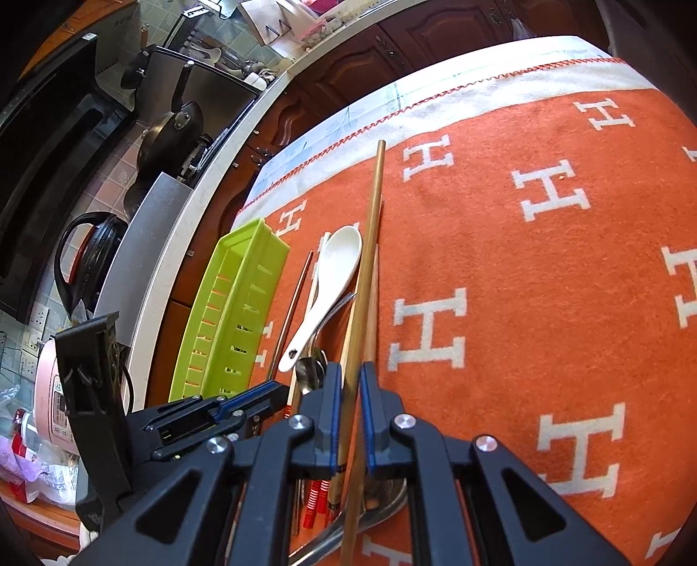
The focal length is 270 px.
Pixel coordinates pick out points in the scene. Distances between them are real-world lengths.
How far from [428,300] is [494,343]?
0.048 meters

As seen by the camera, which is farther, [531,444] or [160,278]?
[160,278]

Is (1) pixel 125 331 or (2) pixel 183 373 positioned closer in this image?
(2) pixel 183 373

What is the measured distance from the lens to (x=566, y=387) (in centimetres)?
8.6

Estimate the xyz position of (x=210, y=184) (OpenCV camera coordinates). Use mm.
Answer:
(-278, -233, 448)

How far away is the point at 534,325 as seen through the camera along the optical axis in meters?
0.107

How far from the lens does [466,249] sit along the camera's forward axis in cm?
14.7

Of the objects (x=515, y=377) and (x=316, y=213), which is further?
(x=316, y=213)

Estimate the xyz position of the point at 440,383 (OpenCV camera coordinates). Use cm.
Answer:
(4.8, 4.3, 12.9)

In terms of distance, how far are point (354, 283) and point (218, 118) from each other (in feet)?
3.266

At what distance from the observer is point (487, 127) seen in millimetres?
164

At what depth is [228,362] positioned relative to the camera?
0.219 m

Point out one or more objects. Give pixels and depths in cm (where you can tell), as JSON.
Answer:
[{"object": "orange cloth", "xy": [545, 305], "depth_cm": 10.6}, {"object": "long brown chopstick", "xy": [370, 244]}, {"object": "kitchen counter", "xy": [174, 244], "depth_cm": 39.1}, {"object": "tray", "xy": [235, 314], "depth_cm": 22.6}]

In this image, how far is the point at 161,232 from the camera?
0.416 m

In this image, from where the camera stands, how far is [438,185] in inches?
6.98

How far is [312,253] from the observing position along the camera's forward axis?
24.4 centimetres

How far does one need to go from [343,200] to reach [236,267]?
0.584 feet

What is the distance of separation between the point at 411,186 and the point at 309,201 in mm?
135
